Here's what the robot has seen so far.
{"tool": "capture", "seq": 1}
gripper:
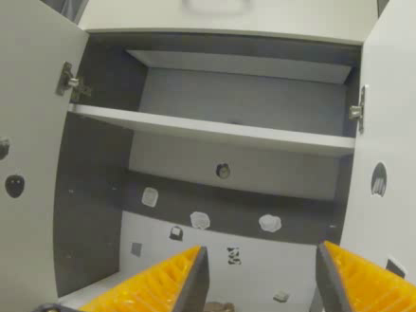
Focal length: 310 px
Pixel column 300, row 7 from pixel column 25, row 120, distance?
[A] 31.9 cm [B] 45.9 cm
[B]
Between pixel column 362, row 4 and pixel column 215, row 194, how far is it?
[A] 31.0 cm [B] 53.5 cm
[B]
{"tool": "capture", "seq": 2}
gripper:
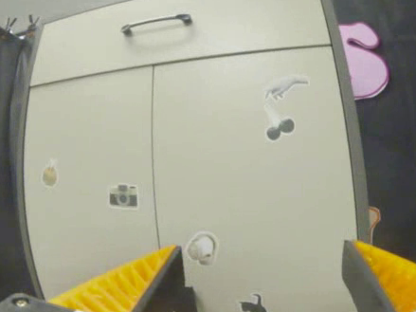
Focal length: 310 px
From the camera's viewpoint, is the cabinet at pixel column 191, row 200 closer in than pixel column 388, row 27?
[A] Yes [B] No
[A]
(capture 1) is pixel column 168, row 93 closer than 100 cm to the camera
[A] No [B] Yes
[B]
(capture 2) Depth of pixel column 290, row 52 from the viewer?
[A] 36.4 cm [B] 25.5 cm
[A]
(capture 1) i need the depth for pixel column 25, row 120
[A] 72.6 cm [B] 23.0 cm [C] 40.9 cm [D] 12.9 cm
[C]
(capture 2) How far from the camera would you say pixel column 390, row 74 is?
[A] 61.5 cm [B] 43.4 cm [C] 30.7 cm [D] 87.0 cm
[A]
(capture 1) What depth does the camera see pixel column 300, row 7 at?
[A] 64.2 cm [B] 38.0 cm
[B]
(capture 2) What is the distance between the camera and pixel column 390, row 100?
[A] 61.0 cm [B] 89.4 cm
[A]
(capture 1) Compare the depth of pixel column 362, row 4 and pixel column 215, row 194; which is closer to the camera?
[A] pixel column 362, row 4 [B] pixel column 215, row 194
[A]
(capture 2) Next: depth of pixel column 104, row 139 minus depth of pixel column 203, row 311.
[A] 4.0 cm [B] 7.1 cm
[B]
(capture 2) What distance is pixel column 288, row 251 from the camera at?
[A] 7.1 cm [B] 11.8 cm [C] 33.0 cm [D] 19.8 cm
[C]
